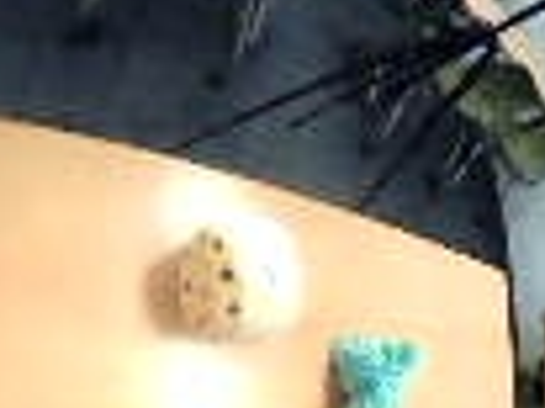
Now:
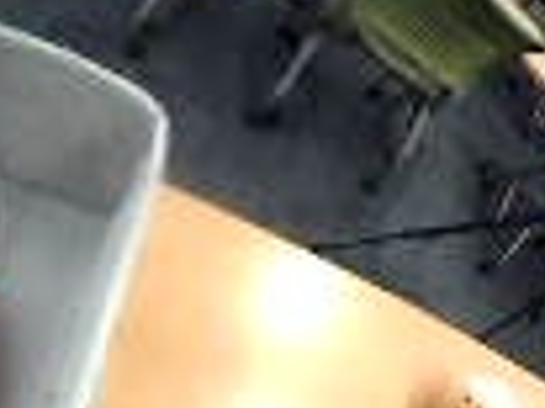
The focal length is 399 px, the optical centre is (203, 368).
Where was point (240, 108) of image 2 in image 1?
[57, 31]
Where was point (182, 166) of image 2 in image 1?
out of view
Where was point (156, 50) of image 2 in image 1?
out of view
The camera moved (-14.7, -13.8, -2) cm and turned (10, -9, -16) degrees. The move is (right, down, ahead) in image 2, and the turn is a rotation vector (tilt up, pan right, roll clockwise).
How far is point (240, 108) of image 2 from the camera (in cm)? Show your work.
Same point in image 1: (57, 31)
Lens distortion: too large to triangulate
Depth by eye ≈ 136.9 cm
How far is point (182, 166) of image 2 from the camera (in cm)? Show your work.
Same point in image 1: out of view, so can't triangulate
Depth by eye ≈ 125.5 cm
